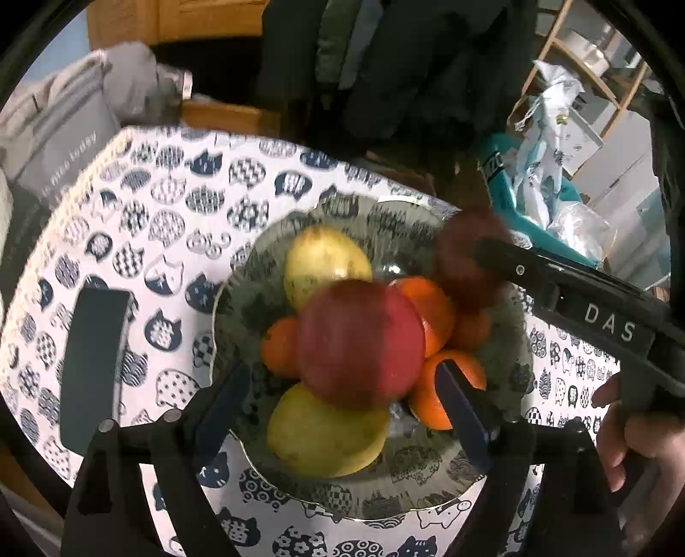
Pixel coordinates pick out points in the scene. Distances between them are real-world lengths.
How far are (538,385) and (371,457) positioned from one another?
20.5 cm

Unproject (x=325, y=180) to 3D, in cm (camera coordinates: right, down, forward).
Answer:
(-1.5, -11.0, 24.9)

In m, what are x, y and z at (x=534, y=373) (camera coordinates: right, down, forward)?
(0.201, 0.088, 0.208)

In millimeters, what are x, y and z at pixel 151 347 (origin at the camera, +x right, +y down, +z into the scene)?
(-159, 49, 176)

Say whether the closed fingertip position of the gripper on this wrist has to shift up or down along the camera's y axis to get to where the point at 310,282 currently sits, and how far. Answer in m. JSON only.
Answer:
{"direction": "up", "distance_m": 0.039}

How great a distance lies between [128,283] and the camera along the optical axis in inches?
7.36

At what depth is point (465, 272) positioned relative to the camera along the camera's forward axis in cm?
15.5

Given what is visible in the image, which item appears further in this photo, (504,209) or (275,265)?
(504,209)

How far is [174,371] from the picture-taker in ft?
0.57

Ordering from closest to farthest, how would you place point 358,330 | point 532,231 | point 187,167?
point 358,330, point 187,167, point 532,231

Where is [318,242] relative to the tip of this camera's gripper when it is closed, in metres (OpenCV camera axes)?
(-0.014, -0.066, 0.041)

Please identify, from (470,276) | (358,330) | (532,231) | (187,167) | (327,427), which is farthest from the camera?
(532,231)

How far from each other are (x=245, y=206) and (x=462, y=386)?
0.766 ft

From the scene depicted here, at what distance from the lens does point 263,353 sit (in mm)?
168

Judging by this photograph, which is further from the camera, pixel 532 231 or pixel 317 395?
pixel 532 231

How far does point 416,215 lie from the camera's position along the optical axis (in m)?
0.26

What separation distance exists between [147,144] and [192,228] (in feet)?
0.53

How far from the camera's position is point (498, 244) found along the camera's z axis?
0.12 metres

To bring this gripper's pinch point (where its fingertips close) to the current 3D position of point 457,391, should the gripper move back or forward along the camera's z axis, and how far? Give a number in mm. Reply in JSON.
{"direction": "back", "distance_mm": 47}

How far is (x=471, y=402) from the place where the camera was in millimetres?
75

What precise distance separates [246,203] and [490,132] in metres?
0.48

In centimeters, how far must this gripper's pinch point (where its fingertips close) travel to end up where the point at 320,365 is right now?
2.6

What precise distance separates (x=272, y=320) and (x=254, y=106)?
600 mm

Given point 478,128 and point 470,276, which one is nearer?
point 470,276

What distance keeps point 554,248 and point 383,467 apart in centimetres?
47.4

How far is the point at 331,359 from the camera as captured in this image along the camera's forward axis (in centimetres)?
10.5

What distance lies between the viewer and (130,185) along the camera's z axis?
0.682 feet
